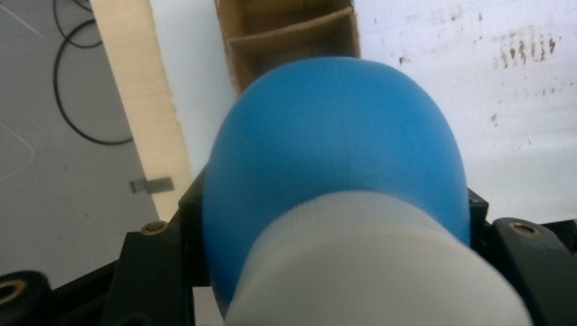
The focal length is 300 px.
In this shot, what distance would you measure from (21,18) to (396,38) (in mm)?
1304

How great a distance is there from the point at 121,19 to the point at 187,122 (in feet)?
0.534

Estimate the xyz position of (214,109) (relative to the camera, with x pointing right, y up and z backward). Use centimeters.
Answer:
(-10.2, 7.4, -40.3)

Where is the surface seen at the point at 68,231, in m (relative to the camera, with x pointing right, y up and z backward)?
(-0.910, -0.283, -1.211)

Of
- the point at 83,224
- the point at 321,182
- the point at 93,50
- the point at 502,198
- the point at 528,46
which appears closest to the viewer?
the point at 321,182

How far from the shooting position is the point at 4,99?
109.7cm

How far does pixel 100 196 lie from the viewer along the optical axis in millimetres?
1167

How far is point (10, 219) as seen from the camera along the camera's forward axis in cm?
120.9

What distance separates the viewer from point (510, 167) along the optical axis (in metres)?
0.396

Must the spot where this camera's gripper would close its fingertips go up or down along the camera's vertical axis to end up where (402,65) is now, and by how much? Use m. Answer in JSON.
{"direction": "up", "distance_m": 0.131}

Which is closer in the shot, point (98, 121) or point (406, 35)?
point (406, 35)

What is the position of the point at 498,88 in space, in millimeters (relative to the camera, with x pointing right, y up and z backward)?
(267, 95, -373)

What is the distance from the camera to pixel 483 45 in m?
0.362

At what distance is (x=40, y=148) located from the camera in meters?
1.133

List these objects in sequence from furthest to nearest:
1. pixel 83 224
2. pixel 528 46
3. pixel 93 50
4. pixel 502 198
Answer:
pixel 83 224 > pixel 93 50 > pixel 502 198 > pixel 528 46

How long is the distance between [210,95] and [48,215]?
1.225m

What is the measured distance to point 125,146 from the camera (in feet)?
3.648

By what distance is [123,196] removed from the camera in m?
1.160

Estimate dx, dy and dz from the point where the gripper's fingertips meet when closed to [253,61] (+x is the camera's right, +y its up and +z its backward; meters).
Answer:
(-0.048, 0.118, -0.207)

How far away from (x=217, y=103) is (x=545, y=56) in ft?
1.373

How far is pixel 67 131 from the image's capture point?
3.650 ft

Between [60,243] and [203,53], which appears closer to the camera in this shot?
[203,53]

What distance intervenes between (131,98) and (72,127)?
2.979 ft

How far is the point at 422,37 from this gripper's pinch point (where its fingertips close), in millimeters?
337

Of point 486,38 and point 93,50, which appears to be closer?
point 486,38

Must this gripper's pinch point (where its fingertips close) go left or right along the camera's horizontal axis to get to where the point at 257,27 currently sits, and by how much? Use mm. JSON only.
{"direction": "left", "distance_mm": 48}

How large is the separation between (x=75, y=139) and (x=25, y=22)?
426mm
